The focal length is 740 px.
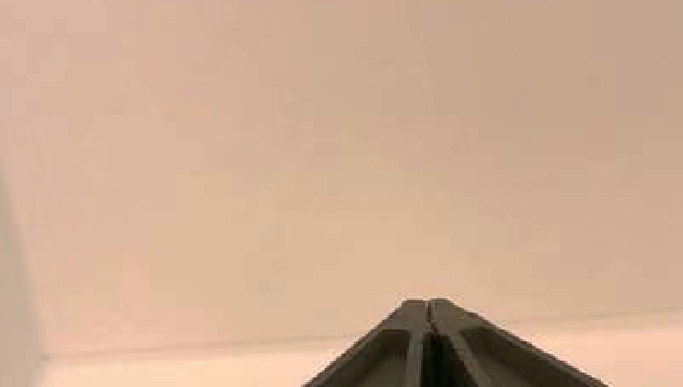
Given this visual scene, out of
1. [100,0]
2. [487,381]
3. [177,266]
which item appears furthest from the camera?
[177,266]

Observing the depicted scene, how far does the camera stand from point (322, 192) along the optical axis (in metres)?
0.595

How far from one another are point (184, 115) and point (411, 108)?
174mm

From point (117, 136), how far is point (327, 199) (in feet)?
0.562

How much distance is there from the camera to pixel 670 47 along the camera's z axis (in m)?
0.546

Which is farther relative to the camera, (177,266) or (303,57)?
(177,266)

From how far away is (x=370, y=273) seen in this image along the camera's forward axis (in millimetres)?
632

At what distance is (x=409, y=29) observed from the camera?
0.532 metres

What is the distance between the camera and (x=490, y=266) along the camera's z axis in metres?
0.635

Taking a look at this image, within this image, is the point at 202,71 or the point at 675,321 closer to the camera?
the point at 202,71

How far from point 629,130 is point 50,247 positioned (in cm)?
48.4

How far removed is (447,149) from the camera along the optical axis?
1.899 ft

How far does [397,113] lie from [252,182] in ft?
0.418

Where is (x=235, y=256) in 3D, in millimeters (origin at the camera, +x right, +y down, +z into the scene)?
(-87, 52, 624)

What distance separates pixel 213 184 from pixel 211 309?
12.0cm

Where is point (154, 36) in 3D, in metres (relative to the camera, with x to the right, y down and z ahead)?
(-0.135, -0.115, 0.551)

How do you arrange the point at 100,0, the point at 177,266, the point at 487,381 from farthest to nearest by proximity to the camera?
1. the point at 177,266
2. the point at 100,0
3. the point at 487,381

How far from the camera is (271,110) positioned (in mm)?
564

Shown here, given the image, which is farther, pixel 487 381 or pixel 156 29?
pixel 156 29

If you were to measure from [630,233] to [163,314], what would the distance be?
1.348 feet

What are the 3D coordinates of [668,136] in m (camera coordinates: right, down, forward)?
(0.263, -0.046, 0.582)

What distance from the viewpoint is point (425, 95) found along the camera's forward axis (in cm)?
55.7

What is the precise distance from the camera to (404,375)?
10.2 centimetres
